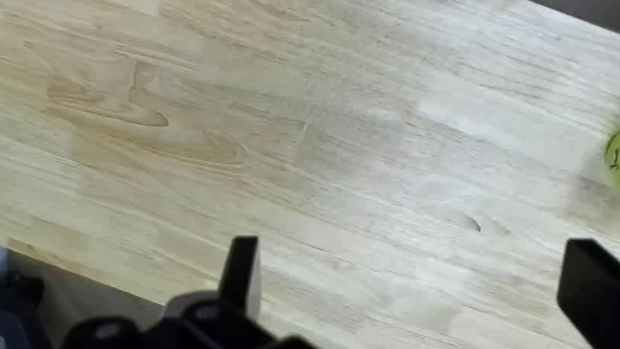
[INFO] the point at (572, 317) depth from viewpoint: 15.4 centimetres
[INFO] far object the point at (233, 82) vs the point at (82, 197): the point at (82, 197)
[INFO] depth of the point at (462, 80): 56.5 centimetres
